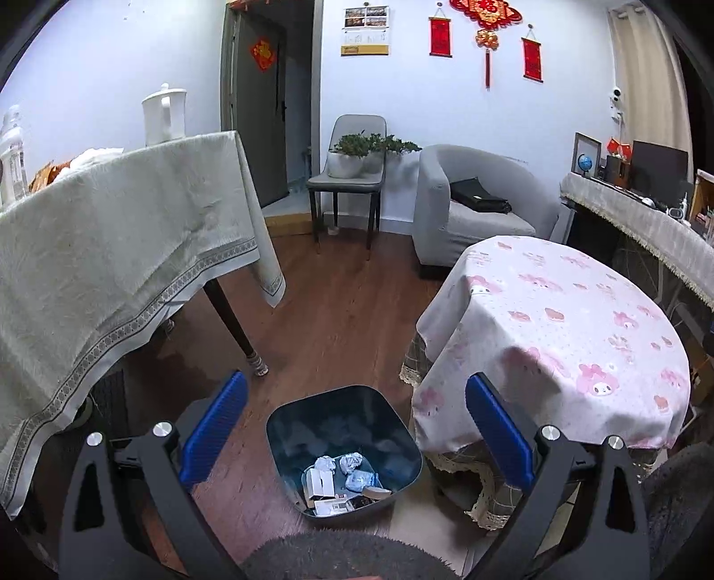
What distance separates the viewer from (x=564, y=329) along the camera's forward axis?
266 millimetres

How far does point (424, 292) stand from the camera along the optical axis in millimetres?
1286

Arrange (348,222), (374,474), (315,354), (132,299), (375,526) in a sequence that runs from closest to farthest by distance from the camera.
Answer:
(132,299)
(375,526)
(374,474)
(315,354)
(348,222)

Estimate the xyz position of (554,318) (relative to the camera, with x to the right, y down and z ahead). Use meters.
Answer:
(0.257, 0.029, 0.284)

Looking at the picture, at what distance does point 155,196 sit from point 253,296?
932mm

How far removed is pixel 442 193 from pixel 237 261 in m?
0.895

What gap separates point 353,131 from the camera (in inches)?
59.27

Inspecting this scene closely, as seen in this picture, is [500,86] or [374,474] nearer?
[374,474]

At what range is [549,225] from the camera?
41.58 inches

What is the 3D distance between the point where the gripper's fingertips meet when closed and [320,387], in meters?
0.744

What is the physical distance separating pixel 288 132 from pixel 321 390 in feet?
9.195

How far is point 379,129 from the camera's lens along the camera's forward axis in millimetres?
1479

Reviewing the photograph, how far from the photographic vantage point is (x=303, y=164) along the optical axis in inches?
120.99

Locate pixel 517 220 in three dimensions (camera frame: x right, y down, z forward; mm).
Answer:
(839, -387, 1197)

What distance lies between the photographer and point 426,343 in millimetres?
498

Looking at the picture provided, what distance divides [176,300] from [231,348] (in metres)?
0.591

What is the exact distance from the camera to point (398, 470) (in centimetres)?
49.8

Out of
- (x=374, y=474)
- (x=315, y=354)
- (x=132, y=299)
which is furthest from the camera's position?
(x=315, y=354)

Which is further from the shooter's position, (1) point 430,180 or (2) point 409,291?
(2) point 409,291

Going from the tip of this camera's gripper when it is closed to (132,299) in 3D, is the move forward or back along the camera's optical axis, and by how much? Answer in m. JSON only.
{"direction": "forward", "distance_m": 0.176}

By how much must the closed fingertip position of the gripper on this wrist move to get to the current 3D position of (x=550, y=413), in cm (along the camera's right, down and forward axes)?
(20.0, 8.5, 7.7)

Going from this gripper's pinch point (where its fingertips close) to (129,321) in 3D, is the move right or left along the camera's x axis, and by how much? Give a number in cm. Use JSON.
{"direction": "left", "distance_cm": 33.6}

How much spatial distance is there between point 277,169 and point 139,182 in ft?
8.598

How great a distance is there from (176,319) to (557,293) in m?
1.343

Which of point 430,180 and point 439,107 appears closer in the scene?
point 430,180

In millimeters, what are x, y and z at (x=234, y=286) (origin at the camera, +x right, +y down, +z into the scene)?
(-609, -46, 1300)

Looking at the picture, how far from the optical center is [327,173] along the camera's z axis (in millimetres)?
1540
